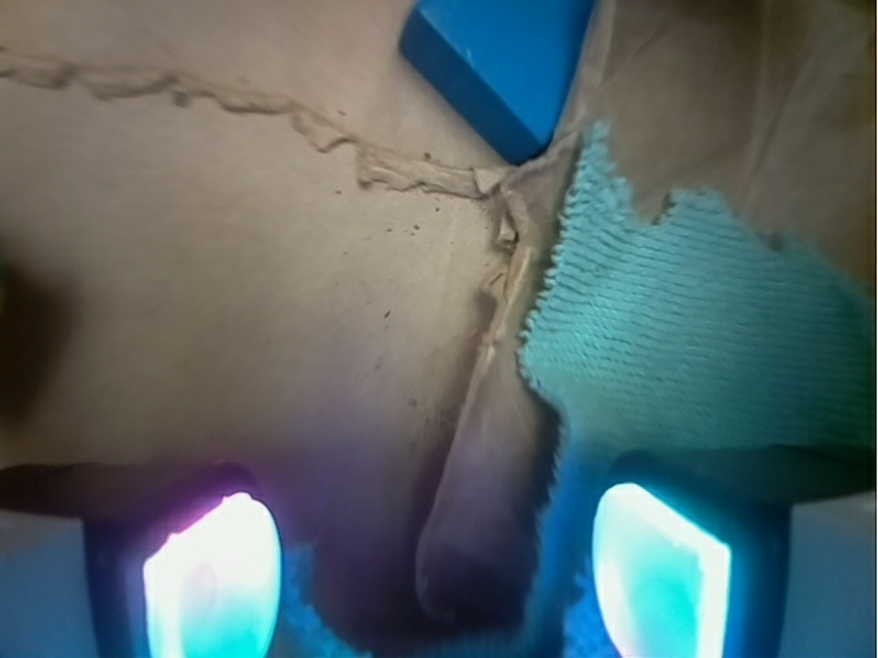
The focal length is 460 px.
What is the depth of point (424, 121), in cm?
8.2
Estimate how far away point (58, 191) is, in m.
0.069
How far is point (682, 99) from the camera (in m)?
0.081
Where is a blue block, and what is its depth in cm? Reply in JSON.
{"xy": [501, 58], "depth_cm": 6.8}
